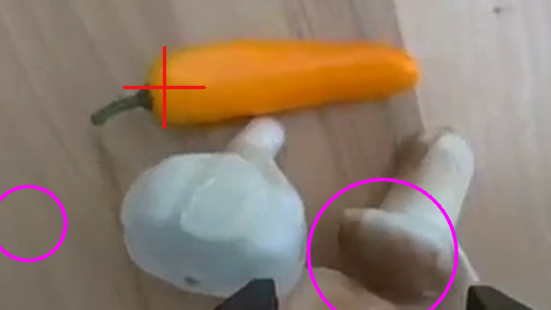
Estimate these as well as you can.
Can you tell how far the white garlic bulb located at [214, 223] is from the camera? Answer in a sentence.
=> I'd say 108 millimetres.
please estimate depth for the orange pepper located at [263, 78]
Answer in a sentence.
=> The orange pepper located at [263, 78] sits about 126 millimetres away.
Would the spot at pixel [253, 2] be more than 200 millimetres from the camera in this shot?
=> no
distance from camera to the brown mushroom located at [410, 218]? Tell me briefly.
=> Depth: 115 millimetres.
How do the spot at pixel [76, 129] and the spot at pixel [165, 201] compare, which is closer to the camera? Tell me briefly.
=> the spot at pixel [165, 201]
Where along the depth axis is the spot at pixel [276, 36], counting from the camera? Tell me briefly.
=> 134 millimetres.
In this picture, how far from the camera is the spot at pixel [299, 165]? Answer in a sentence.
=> It's about 135 millimetres away.
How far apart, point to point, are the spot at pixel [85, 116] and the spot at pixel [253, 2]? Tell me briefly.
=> About 45 millimetres.
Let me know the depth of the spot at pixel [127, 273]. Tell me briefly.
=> 142 millimetres or so.
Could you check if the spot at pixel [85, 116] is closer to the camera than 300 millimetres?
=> yes
